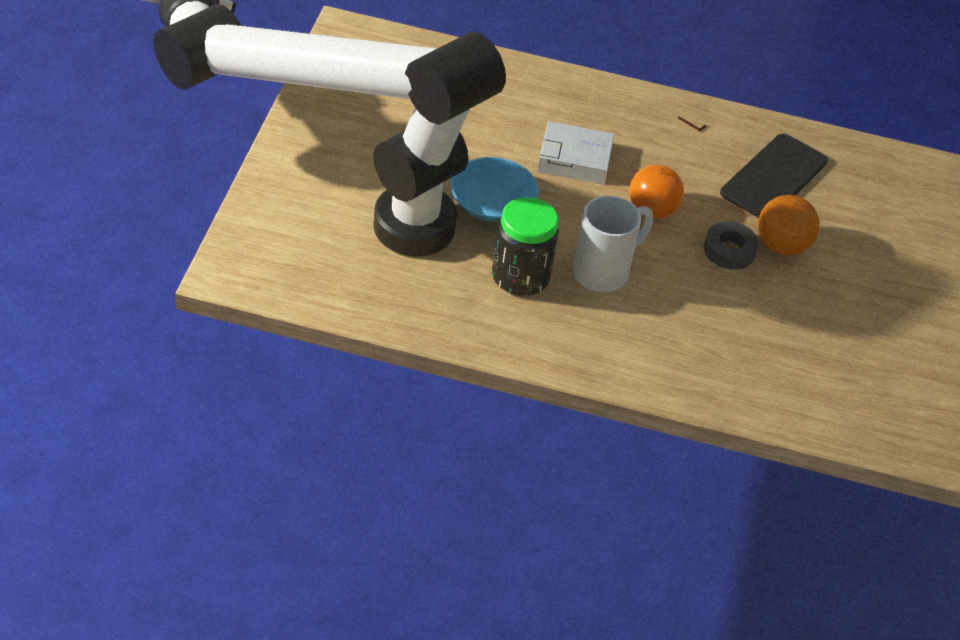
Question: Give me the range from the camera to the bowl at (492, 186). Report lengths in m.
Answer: 2.2

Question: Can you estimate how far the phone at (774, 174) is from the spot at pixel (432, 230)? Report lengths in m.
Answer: 0.5

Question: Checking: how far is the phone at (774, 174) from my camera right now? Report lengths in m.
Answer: 2.3

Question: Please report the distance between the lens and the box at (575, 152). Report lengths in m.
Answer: 2.3

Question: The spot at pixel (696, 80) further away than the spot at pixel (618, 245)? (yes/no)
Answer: Yes

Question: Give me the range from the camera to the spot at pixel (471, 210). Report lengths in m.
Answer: 2.2

